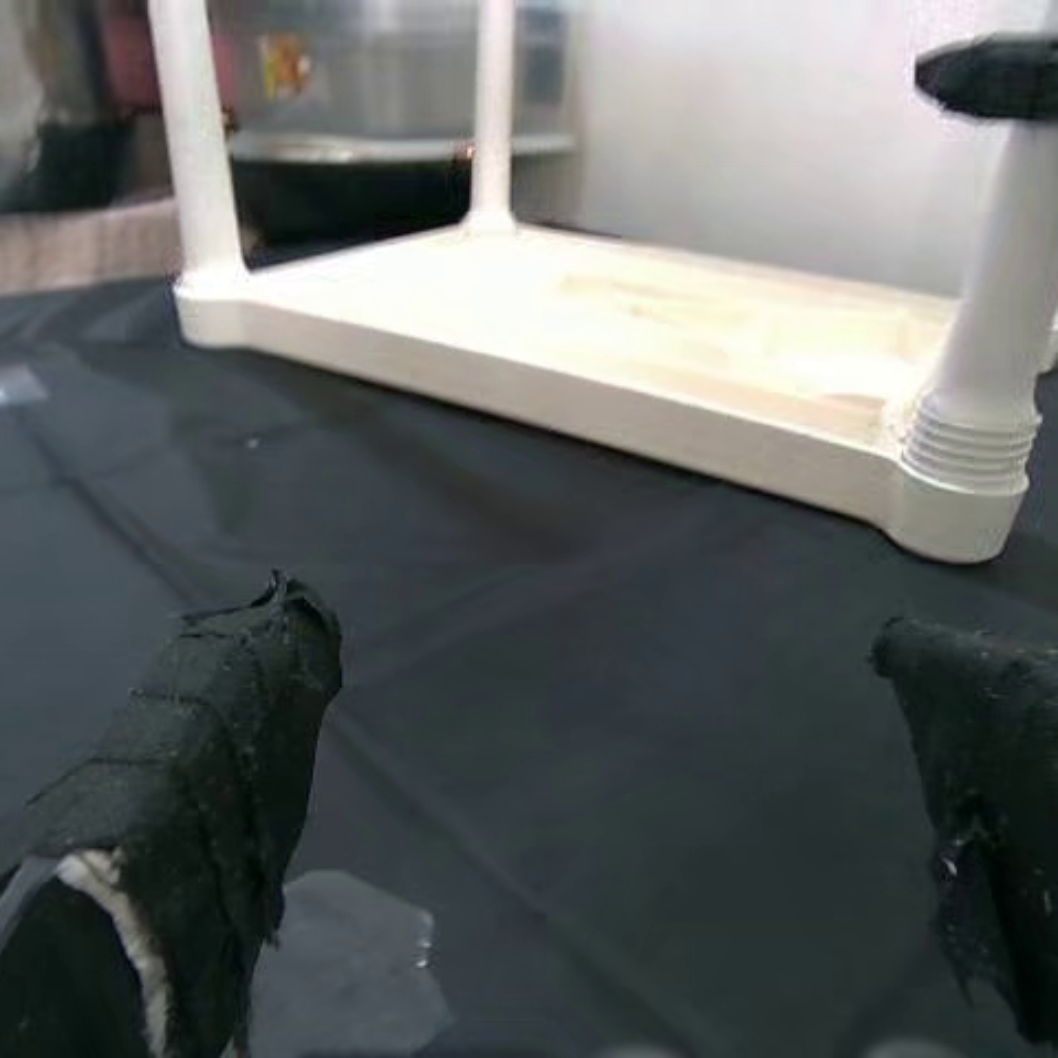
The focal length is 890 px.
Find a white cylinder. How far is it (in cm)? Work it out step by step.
Location: (210, 241)
Edge pixels: (168, 144), (222, 137)
Size in the image = √((222 - 168)² + (144 - 137)²) = 54 px
True size ≈ 3.2 cm
Depth = focal length · true size / size in the image = 890 · 3.2 / 54 = 52.7 cm
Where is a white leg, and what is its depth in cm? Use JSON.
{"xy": [490, 214], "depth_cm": 77.4}
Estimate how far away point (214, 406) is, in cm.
48.7
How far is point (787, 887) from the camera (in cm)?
22.6
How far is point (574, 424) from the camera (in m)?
0.471
